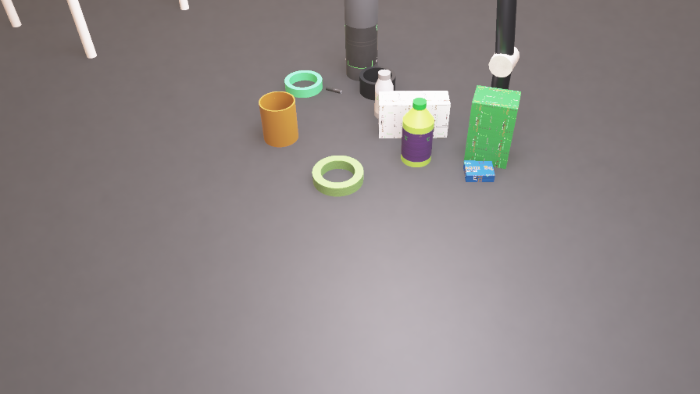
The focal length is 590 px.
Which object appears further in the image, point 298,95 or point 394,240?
point 298,95

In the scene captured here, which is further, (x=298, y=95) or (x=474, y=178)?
(x=298, y=95)

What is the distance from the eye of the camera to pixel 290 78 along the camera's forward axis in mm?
1593

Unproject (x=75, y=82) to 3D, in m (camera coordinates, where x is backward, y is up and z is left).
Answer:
(-1.644, 0.320, 0.767)

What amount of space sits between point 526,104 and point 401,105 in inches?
14.64

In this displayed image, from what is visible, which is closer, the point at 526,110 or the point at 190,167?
the point at 190,167

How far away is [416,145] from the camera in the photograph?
4.256 ft

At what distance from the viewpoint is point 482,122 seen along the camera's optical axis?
126.5 cm

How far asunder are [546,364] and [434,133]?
2.067ft

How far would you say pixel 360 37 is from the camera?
5.015 ft

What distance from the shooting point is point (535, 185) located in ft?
4.213

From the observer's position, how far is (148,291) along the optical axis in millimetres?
1088

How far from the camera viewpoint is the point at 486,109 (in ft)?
4.071

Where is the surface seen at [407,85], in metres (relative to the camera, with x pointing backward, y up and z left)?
(-1.596, 0.302, -0.156)

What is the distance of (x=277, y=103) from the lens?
1417 millimetres

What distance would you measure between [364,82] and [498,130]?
1.353 ft

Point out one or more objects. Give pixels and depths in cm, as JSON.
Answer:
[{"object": "box", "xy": [491, 125], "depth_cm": 126.3}, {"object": "bottle", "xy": [417, 134], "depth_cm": 127.7}]

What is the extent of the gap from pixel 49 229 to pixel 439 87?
100.5cm
